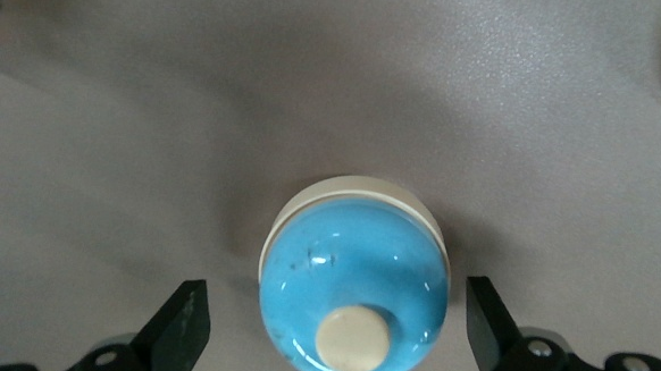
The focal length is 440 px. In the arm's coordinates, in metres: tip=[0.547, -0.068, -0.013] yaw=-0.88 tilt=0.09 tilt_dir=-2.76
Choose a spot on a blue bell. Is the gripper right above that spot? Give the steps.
Blue bell: at (349, 284)
Where the gripper would land: (336, 286)
Offset right in the picture ≈ 0.007 m
Offset up in the picture ≈ 0.026 m
Picture right, in the arm's axes = (cos(yaw), sin(yaw)) = (cos(-0.88), sin(-0.88)) = (0.637, -0.771)
Picture up, in the arm's axes = (-sin(yaw), cos(yaw)) = (0.771, 0.637)
Move = offset right * picture right + offset up * picture up = 0.007 * (0.637, -0.771) + 0.026 * (0.771, 0.637) = (0.025, 0.011) m
Target = tip + move = (0.547, -0.068) + (0.025, 0.011) = (0.572, -0.057) m
Distance to move = sqrt(0.025^2 + 0.011^2) = 0.027 m
Lined up (within 0.02 m)? 0.027 >= 0.02, so no
